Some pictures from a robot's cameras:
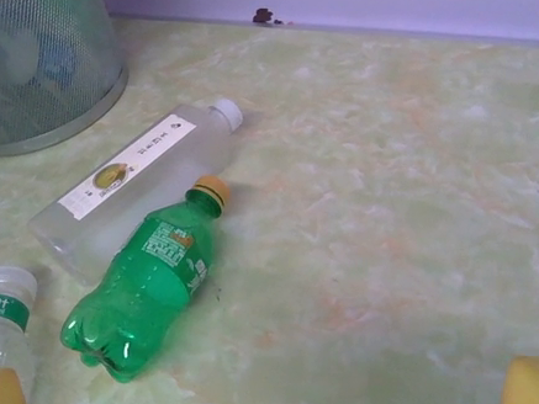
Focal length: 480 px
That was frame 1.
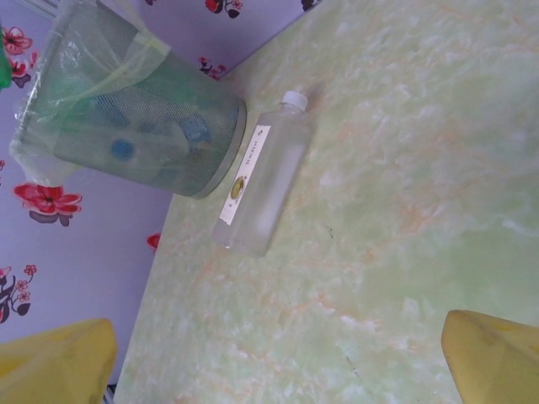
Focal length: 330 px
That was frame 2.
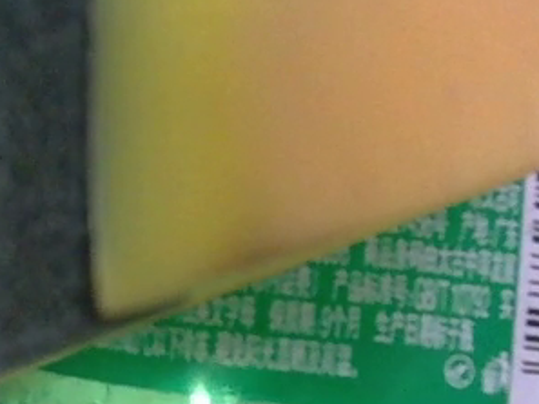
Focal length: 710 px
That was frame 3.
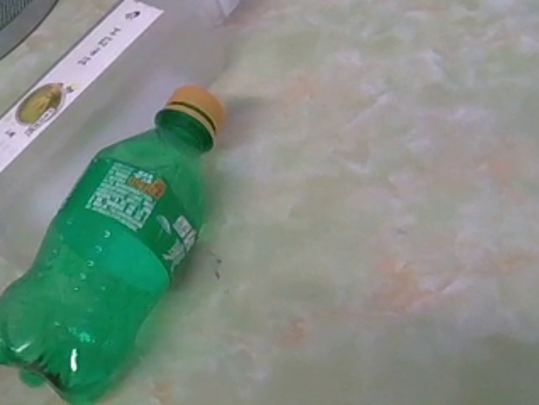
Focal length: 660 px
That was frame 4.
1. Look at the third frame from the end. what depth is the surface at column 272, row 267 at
Approx. 15.1 inches.
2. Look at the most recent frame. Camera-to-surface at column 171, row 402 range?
Approx. 11.0 inches.
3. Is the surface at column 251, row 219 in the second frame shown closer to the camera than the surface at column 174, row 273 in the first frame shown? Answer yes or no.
No.
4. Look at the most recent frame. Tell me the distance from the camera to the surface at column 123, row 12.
Approx. 14.2 inches.
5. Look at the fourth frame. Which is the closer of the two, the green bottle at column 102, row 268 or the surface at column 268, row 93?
The green bottle at column 102, row 268.
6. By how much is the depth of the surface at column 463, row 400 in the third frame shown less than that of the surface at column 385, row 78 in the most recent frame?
11.8 inches.
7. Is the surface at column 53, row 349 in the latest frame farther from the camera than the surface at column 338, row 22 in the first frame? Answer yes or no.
No.
